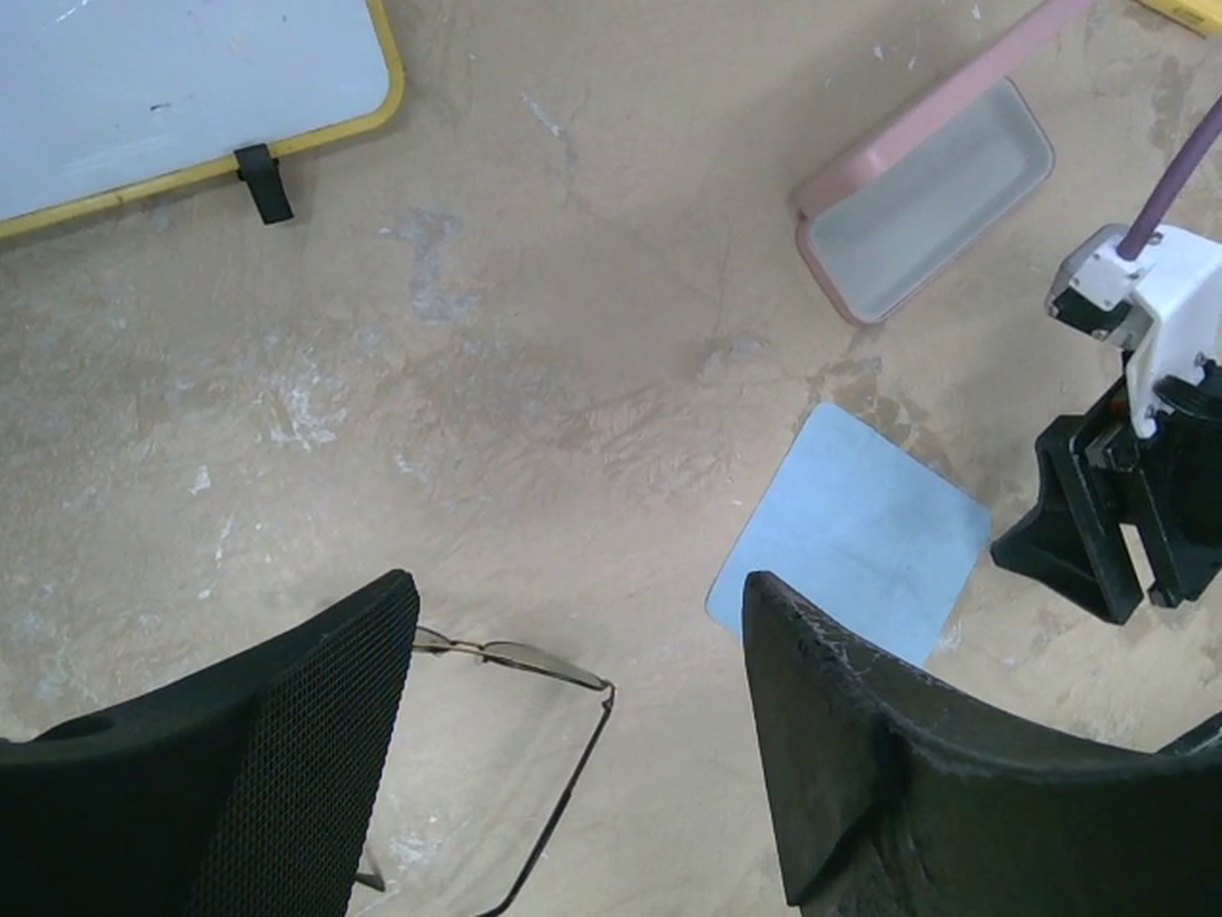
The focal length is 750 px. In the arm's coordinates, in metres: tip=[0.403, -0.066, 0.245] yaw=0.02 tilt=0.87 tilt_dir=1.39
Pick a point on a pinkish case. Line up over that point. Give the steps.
Pinkish case: at (902, 201)
Spot straight below the gripper: (491, 523)
Offset right in the picture ≈ 0.227 m
Offset up in the picture ≈ 0.179 m
Picture right, in the arm's axes = (cos(yaw), sin(yaw)) = (cos(0.02), sin(0.02)) = (1.000, 0.020)
Picture up, in the arm's axes = (-sin(yaw), cos(yaw)) = (-0.020, 1.000)
Move = offset right · picture right + offset up · picture up = 0.227 · (1.000, 0.020) + 0.179 · (-0.020, 1.000) = (0.223, 0.184) m
New position = tip + move = (0.403, -0.066) + (0.223, 0.184) = (0.626, 0.118) m
Distance to move = √(0.223² + 0.184²) = 0.289 m
Already lined up (within 0.02 m)? 0.289 ≥ 0.02, so no
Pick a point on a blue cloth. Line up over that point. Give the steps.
Blue cloth: at (854, 524)
Spot straight below the gripper: (491, 523)
Offset right in the picture ≈ 0.203 m
Offset up in the picture ≈ -0.003 m
Picture right, in the arm's axes = (cos(yaw), sin(yaw)) = (cos(0.02), sin(0.02)) = (1.000, 0.020)
Picture up, in the arm's axes = (-sin(yaw), cos(yaw)) = (-0.020, 1.000)
Move = offset right · picture right + offset up · picture up = 0.203 · (1.000, 0.020) + (-0.003) · (-0.020, 1.000) = (0.203, 0.001) m
New position = tip + move = (0.403, -0.066) + (0.203, 0.001) = (0.606, -0.065) m
Distance to move = √(0.203² + 0.001²) = 0.203 m
Already lined up (within 0.02 m)? 0.203 ≥ 0.02, so no
